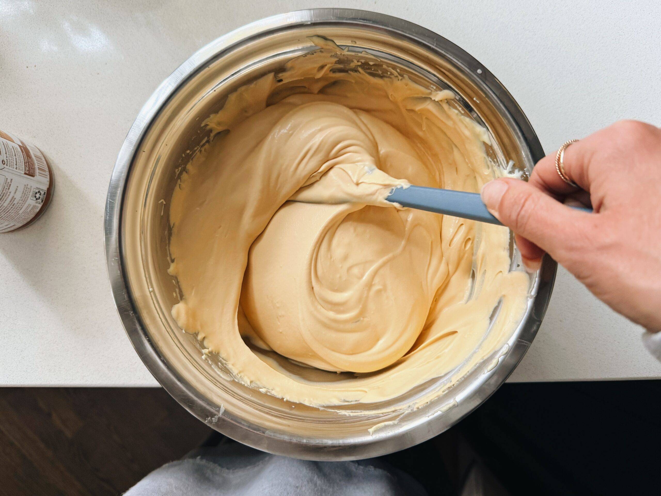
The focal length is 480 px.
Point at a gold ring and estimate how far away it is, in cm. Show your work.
Pixel: (562, 164)
Opposite edges: (562, 144), (565, 182)
Span in pixels = sqrt((565 - 562)^2 + (182 - 144)^2) = 38 px
Actual span ≈ 2.0 cm
Distance from the camera = focal length * actual span / span in pixels = 480 * 2.0 / 38 = 25.3 cm
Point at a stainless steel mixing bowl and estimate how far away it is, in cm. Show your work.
Pixel: (151, 233)
Opposite edges: (270, 451), (310, 12)
Span in pixels = sqrt((310 - 270)^2 + (451 - 12)^2) = 441 px
Actual span ≈ 25.4 cm
Distance from the camera = focal length * actual span / span in pixels = 480 * 25.4 / 441 = 27.6 cm
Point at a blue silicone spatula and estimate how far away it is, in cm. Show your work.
Pixel: (447, 202)
Opposite edges: (390, 194), (590, 211)
Span in pixels = sqrt((590 - 390)^2 + (211 - 194)^2) = 201 px
Actual span ≈ 11.7 cm
Distance from the camera = focal length * actual span / span in pixels = 480 * 11.7 / 201 = 27.9 cm
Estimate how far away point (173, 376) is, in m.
0.272
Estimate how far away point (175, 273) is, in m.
0.310
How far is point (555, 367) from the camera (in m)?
0.319
